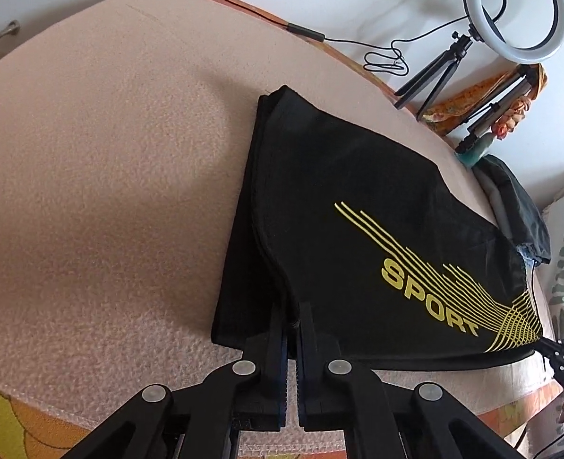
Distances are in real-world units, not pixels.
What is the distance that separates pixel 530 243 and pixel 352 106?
1.504 feet

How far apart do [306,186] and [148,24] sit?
246mm

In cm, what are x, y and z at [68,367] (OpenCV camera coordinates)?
(-8.3, 5.2, 8.0)

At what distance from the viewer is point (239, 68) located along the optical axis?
0.823ft

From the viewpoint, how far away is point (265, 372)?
0.08 m

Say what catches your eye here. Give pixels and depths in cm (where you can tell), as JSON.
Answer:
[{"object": "ring light", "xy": [515, 1]}, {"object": "pink blanket", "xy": [75, 186], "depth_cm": 11.7}]

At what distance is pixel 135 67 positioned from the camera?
7.15 inches

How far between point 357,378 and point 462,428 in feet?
0.11

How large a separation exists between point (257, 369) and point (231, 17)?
429mm

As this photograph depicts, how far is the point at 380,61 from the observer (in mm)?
499

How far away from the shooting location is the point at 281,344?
0.297ft

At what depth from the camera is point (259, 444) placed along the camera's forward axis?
10.1 centimetres

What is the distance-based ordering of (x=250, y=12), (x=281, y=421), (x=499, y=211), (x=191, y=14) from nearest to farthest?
1. (x=281, y=421)
2. (x=191, y=14)
3. (x=250, y=12)
4. (x=499, y=211)

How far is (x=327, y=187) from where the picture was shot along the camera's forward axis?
0.20 metres

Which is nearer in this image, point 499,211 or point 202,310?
point 202,310

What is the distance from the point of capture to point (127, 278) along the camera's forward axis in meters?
0.11

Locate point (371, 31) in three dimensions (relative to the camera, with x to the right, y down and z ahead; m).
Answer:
(0.170, -0.385, 0.449)

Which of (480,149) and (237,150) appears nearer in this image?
(237,150)
